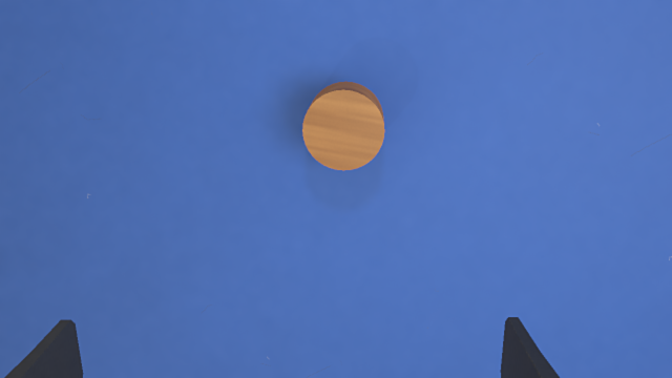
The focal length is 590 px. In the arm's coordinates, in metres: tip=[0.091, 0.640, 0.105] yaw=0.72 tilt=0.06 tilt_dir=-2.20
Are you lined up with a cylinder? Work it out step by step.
Cylinder: at (343, 126)
Going straight down, the gripper lands at: (338, 140)
Gap right in the image ≈ 0.003 m
Gap up in the image ≈ 0.007 m
Image right, in the arm's axes = (cos(yaw), sin(yaw)) = (cos(0.72), sin(0.72)) = (0.752, 0.659)
Image up, in the arm's axes = (-sin(yaw), cos(yaw)) = (-0.659, 0.752)
Move = gap right × image right + gap up × image up = 0.003 × (0.752, 0.659) + 0.007 × (-0.659, 0.752) = (-0.002, 0.007) m
New position = tip + move = (0.091, 0.640) + (-0.002, 0.007) = (0.089, 0.647) m
Length of the move = √((-0.002)² + 0.007²) = 0.007 m
Lined up (within 0.02 m)? 0.007 < 0.02, so yes
